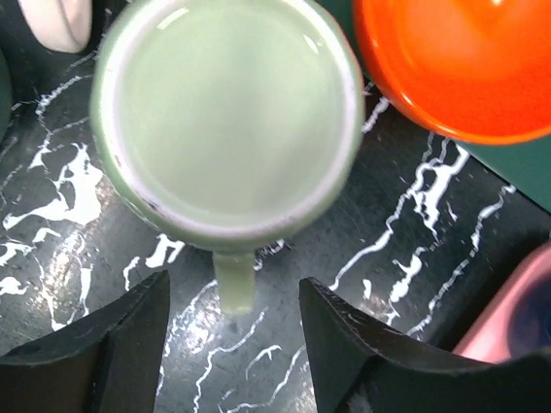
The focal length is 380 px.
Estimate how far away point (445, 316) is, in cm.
22.2
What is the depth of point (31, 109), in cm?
18.0
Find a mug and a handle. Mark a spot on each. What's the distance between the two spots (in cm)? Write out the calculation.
Mug: at (227, 107), depth ≈ 10.2 cm
Handle: at (234, 271), depth ≈ 18.1 cm
Offset in the image plane ≈ 5.2 cm
Depth offset = 18.1 - 10.2 = 7.9 cm
Distance = √(offset in the image plane² + depth offset²) = √(5.2² + 7.9²) = 9.5 cm
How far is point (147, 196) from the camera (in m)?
0.106
